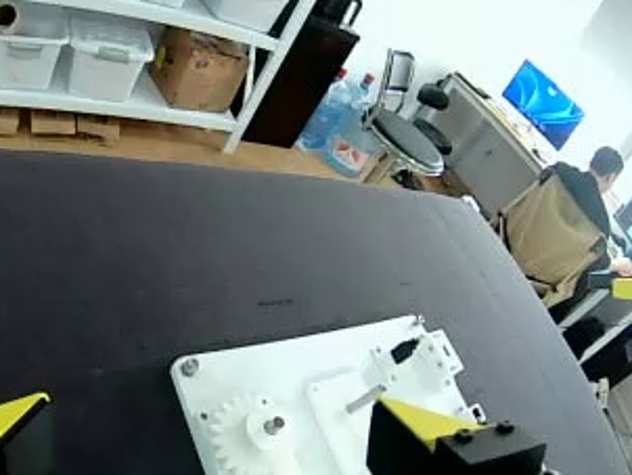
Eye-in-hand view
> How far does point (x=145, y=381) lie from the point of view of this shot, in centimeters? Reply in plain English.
From where the picture was taken, point (x=145, y=381) is about 26.7 centimeters away.
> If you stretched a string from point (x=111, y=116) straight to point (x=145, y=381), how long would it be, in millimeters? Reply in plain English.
From point (x=111, y=116) to point (x=145, y=381) it is 1440 millimeters.
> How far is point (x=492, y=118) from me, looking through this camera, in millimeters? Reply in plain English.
The depth of point (x=492, y=118) is 2785 millimeters.
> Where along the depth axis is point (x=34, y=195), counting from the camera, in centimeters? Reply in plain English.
From where the picture was taken, point (x=34, y=195) is about 30.8 centimeters away.
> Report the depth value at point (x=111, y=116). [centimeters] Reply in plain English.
Point (x=111, y=116) lies at roughly 144.5 centimeters from the camera.
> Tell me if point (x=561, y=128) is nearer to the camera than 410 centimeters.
Yep
